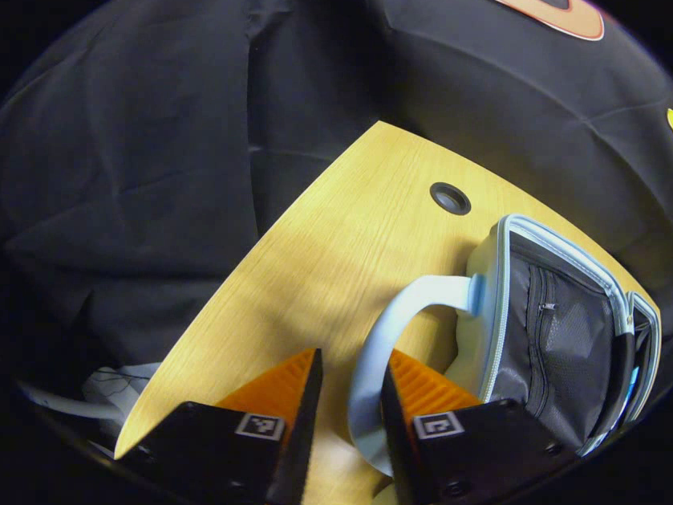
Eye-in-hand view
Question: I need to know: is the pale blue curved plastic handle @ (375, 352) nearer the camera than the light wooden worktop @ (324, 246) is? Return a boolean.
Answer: true

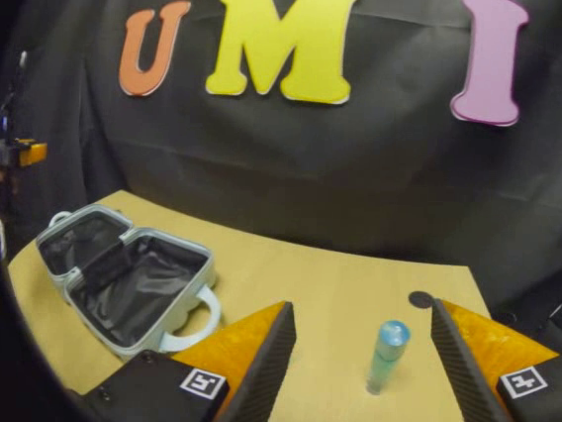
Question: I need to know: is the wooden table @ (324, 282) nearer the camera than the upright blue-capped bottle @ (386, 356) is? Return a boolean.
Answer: false

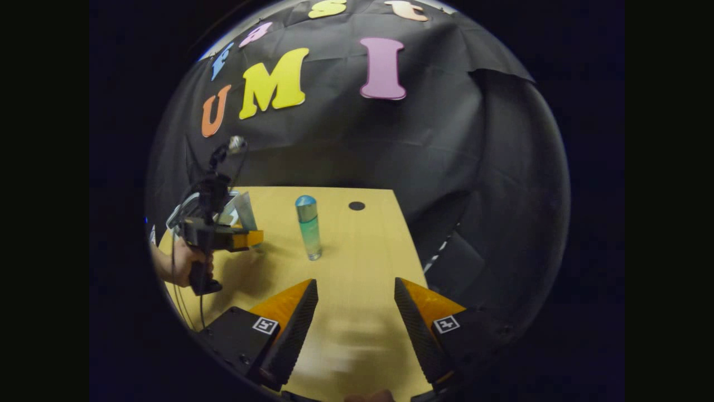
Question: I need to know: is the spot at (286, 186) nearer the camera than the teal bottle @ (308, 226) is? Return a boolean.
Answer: false

